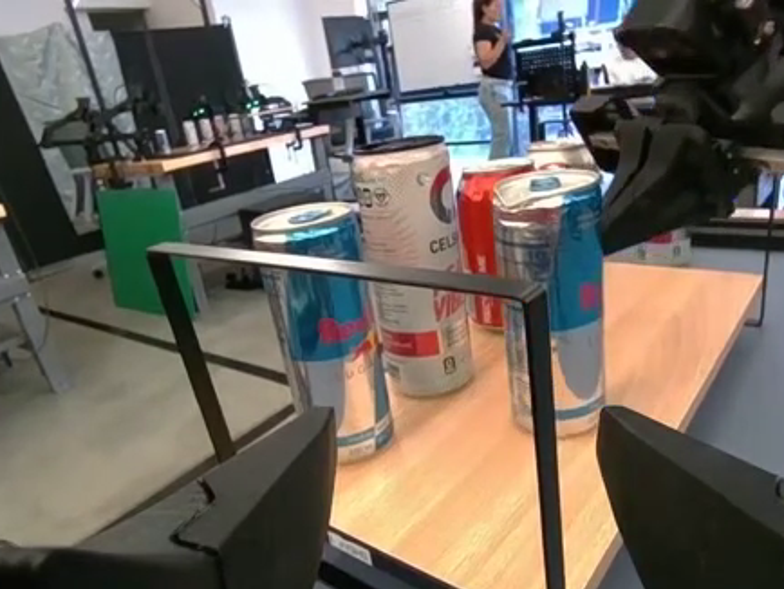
Quick one: lateral offset from the jaws to the red can at [476, 215]? 1.4 inches to the right.
